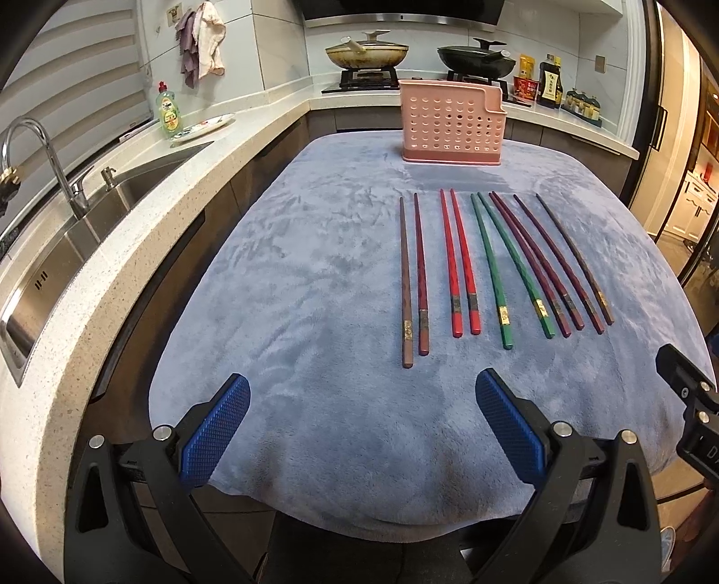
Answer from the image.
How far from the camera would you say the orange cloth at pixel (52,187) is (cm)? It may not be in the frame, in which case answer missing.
missing
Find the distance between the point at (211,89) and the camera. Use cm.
66.5 centimeters
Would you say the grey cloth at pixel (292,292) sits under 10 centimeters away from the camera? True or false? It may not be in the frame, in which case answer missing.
false
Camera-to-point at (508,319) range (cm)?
21.5 centimeters
